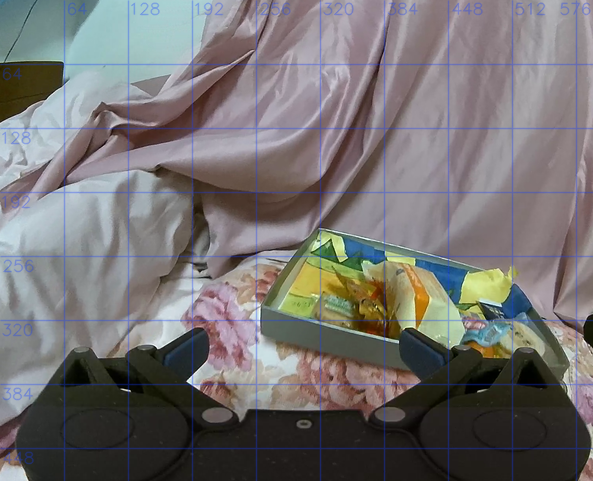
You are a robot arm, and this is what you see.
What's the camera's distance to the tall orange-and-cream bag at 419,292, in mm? It's about 236 mm away.
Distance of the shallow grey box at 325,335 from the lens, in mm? Its depth is about 251 mm.
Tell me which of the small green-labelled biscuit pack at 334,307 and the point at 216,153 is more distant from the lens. The point at 216,153 is more distant.
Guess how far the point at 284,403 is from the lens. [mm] Roughly 268 mm from the viewpoint.
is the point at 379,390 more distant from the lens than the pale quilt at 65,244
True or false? True.
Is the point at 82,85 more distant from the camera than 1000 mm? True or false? False.
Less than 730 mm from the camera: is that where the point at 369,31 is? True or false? True.
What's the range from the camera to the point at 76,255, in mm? It's about 221 mm away.
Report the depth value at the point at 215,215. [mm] Roughly 411 mm.
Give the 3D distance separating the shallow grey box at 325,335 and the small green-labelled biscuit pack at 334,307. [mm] Close to 42 mm.
